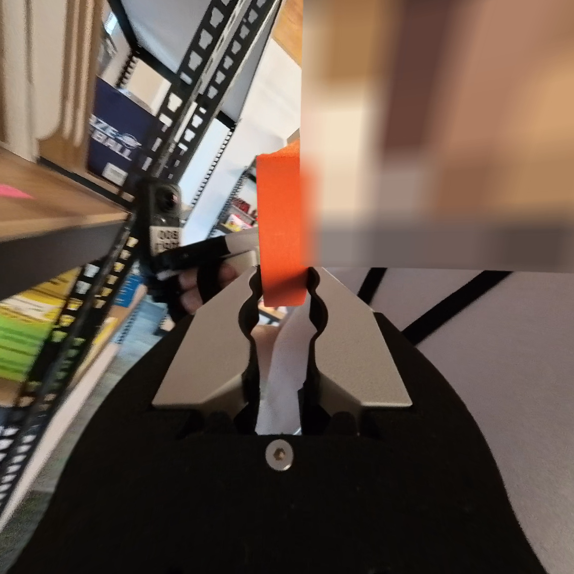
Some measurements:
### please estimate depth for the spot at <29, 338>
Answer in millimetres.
The camera is 557 millimetres from the spot at <29, 338>.

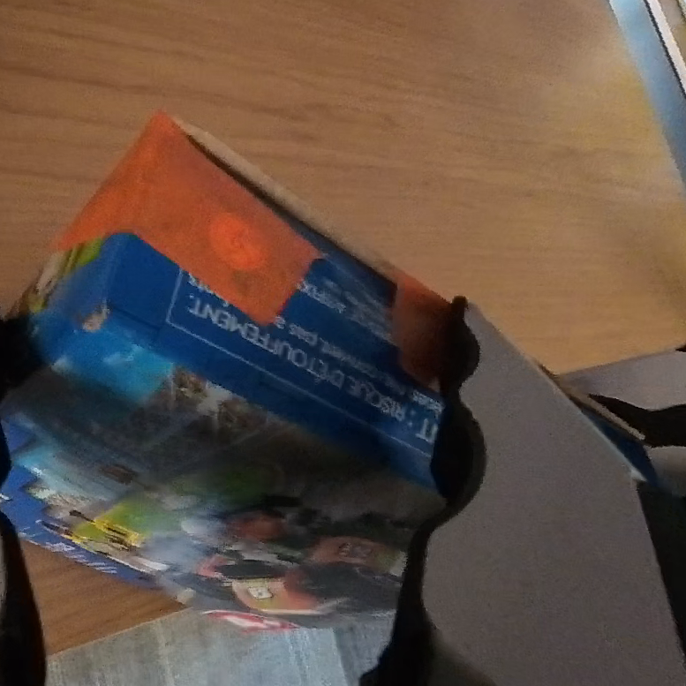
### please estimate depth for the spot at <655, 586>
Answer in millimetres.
The camera is 80 millimetres from the spot at <655, 586>.

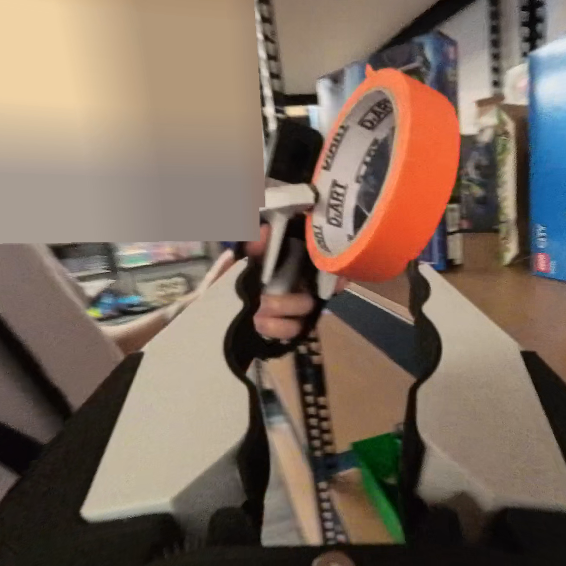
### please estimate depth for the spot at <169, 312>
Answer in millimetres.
The camera is 393 millimetres from the spot at <169, 312>.

